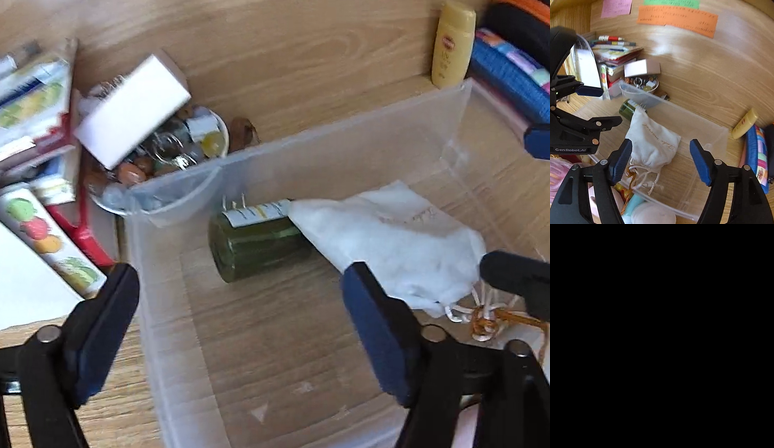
1. depth of the white drawstring pouch located at column 392, row 241
A rough figure will do.
The camera sees the white drawstring pouch located at column 392, row 241 at a depth of 14 centimeters.
2. Tell me how far it is between the white drawstring pouch located at column 392, row 241 and the yellow tube located at column 452, row 45. A rough figure will do.
The real-world distance between the white drawstring pouch located at column 392, row 241 and the yellow tube located at column 452, row 45 is approximately 26 centimeters.
3. From the camera's point of view, is the yellow tube located at column 452, row 45 more than 50 centimeters away? Yes or no?
no
